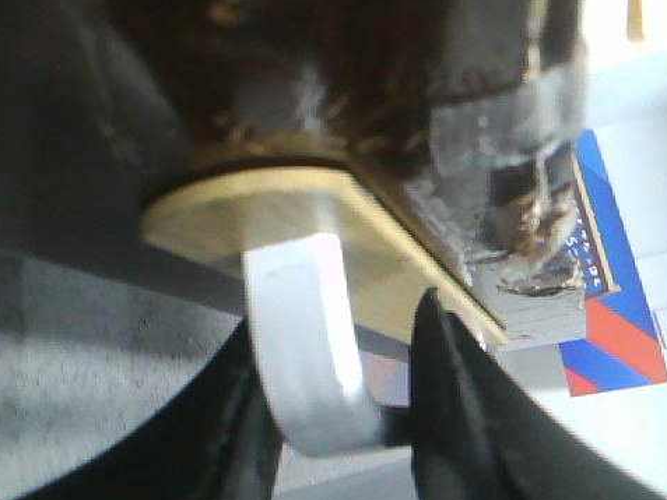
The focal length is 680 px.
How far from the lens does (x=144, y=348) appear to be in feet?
1.059

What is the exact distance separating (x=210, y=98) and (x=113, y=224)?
0.035 meters

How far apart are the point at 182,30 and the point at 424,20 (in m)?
0.023

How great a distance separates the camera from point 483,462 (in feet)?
0.271

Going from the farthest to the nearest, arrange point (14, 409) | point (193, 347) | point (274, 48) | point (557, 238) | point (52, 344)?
point (193, 347) → point (52, 344) → point (14, 409) → point (557, 238) → point (274, 48)

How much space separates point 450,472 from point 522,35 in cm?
5.8

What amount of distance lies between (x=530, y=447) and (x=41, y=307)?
0.759 feet

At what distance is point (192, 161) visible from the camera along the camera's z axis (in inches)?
3.28

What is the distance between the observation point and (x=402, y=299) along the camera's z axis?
0.140 m

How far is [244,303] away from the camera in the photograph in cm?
15.2

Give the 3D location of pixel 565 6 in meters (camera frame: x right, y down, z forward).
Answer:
(0.024, -0.025, 0.069)

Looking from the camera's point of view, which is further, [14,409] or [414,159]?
[14,409]

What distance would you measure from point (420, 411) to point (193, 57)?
0.070 m

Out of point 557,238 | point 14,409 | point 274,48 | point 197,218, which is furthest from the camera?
point 14,409

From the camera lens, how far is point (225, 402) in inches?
3.50

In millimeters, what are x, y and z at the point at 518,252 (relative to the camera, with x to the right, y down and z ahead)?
(46, 1, 171)

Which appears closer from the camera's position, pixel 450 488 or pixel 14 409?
pixel 450 488

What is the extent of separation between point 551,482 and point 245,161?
50 millimetres

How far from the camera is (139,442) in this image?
8.1 cm

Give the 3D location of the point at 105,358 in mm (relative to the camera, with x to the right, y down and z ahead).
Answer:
(-96, 45, 297)

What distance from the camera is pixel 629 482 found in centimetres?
7.4

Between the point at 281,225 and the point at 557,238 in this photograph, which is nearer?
the point at 281,225

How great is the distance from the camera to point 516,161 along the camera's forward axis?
0.340ft
